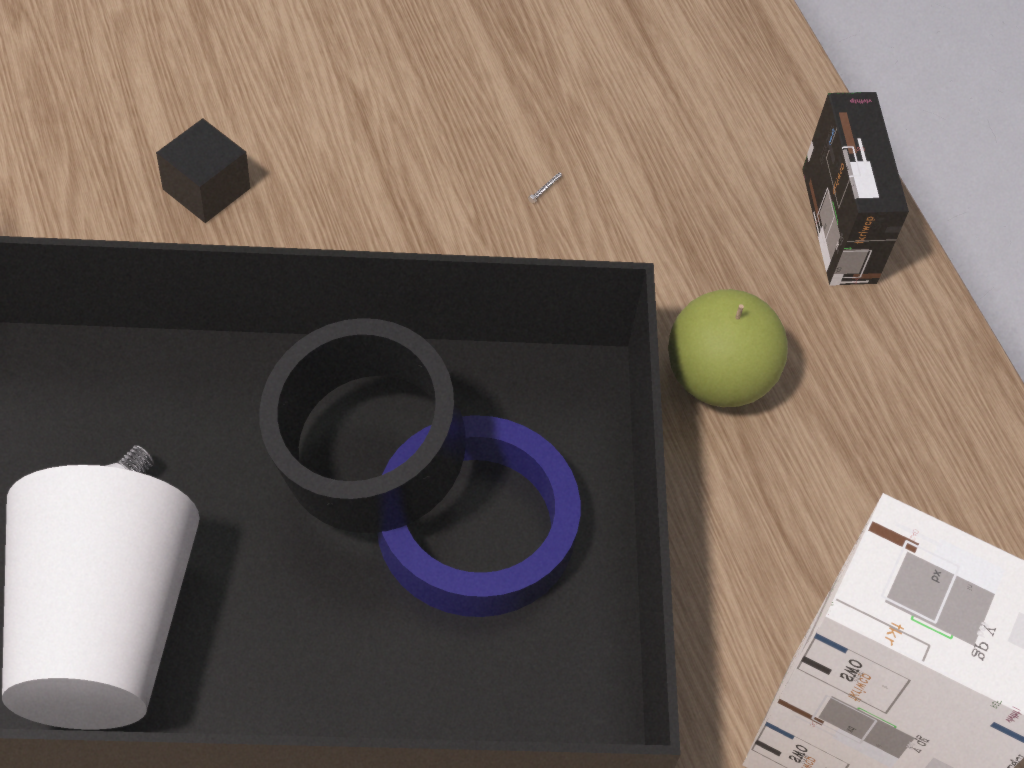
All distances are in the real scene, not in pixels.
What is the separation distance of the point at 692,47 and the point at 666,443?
288 mm

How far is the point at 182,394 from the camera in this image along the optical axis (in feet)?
2.827

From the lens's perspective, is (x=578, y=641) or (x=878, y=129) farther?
(x=878, y=129)

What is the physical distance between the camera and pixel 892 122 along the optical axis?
1.915 m

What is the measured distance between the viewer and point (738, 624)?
81.6cm

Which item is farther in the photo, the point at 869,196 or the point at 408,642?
the point at 869,196

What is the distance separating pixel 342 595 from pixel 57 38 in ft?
1.348

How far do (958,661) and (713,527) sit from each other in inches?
9.14

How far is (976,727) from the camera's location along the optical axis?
64.0cm

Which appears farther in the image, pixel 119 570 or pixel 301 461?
pixel 301 461

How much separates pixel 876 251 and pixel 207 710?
17.10 inches

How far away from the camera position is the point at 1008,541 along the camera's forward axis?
852 millimetres

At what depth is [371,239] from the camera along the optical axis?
927 mm

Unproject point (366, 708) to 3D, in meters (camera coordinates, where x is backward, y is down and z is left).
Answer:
(-0.777, 0.154, 0.069)

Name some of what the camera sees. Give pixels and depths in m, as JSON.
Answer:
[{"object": "cup", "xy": [90, 592], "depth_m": 0.713}]

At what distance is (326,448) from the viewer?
2.790 ft

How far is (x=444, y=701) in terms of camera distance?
0.782 metres

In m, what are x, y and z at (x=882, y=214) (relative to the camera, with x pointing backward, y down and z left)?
(-0.878, -0.091, -0.198)
